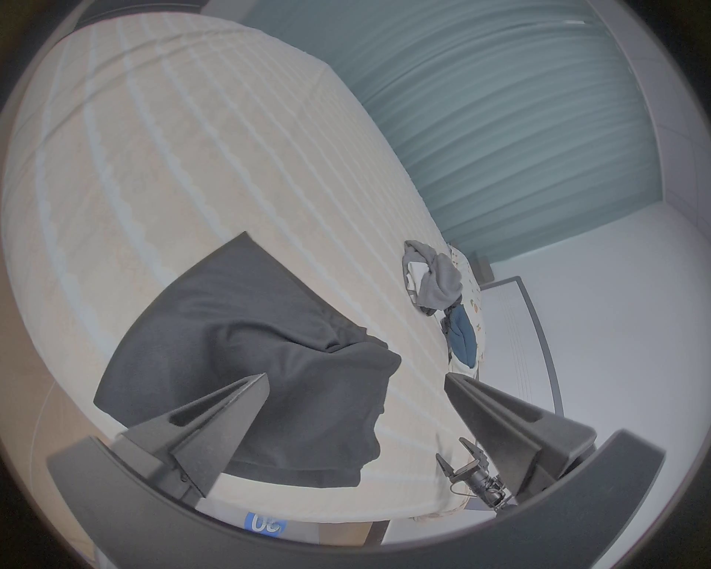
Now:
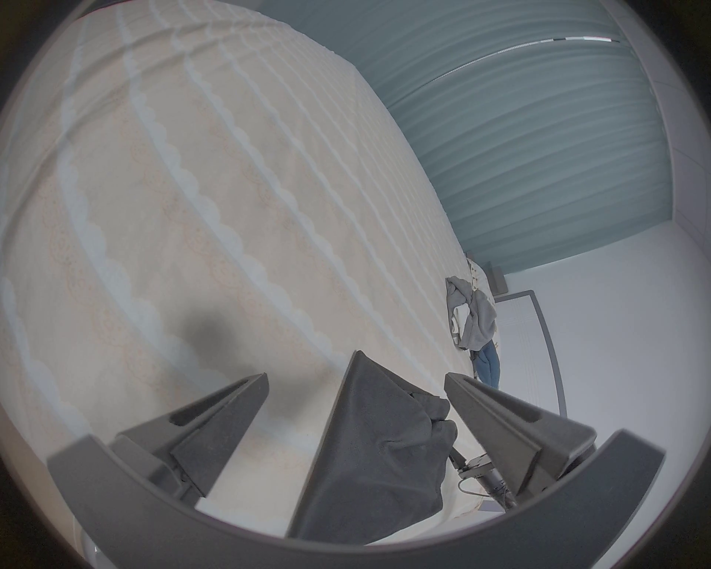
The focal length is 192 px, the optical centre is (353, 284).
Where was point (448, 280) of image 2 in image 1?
[407, 243]
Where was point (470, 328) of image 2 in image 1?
[427, 284]
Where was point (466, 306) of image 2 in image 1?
[424, 264]
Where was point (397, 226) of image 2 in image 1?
[332, 174]
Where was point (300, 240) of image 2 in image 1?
[212, 153]
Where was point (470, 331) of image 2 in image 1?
[426, 286]
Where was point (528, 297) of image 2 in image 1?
[514, 283]
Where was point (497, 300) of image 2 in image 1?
[482, 288]
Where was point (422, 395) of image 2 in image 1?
[337, 318]
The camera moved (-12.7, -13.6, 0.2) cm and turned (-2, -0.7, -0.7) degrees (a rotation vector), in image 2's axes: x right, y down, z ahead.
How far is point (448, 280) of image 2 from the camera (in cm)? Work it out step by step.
Same point in image 1: (407, 243)
Lens distortion: small
Corrected for the turn = (407, 243) rotated by (2, 0.7, 0.7) degrees = (411, 236)
Disparity in y = 236 - 280 = -44 px
Pixels from centre = 236 - 284 = -48 px
Depth = (focal length * move down - pixels from centre * move ahead) / disparity = (192 * (-13.6) - (-48) * 0.2) / (-44) = (-2611.2 - (-9.6)) / (-44) = -2601.6 / (-44) = 59.1 cm
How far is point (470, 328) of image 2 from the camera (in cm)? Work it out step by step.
Same point in image 1: (427, 284)
Lens distortion: too large to triangulate
Depth by eye ≈ 47.3 cm
